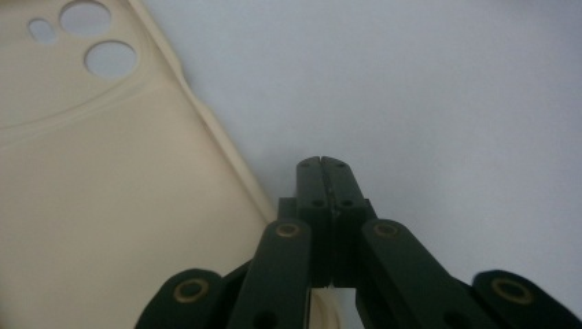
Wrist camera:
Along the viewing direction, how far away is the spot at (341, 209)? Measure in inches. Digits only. 2.9
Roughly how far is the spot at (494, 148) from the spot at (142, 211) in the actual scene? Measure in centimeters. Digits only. 15.4
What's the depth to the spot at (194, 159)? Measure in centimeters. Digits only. 10.8
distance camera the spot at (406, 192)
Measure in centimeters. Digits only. 12.4
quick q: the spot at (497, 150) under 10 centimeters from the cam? No.
